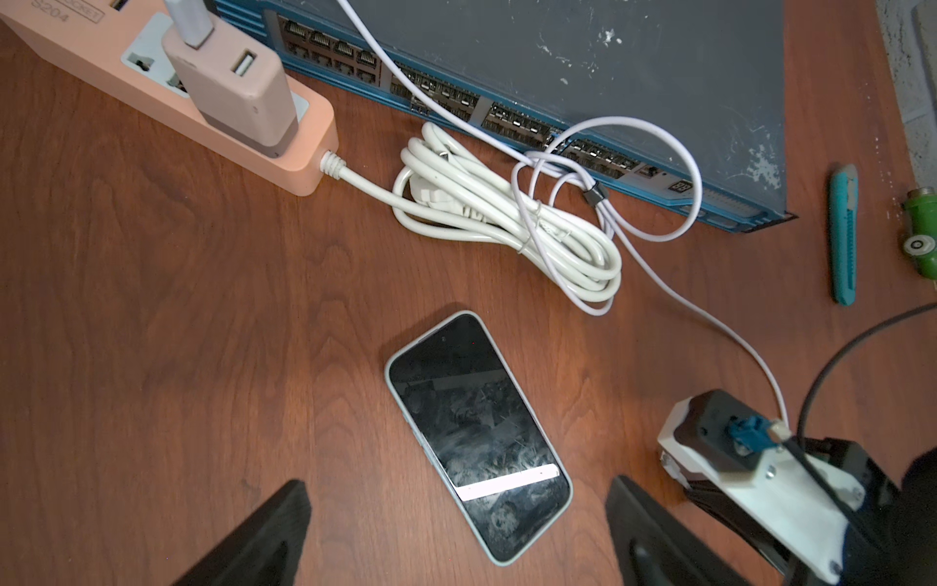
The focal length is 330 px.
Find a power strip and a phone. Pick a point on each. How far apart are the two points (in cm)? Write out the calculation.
Power strip: pixel (99, 39), depth ~ 16.2 cm
Phone: pixel (454, 385), depth ~ 21.5 cm
Gap across the image ~ 24.6 cm
Depth gap = 21.5 - 16.2 = 5.3 cm
Distance = sqrt(gap across the image**2 + depth gap**2) = sqrt(24.6**2 + 5.3**2) = 25.2 cm
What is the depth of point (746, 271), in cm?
31.5
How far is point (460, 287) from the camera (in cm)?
23.3
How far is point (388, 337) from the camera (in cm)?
21.5
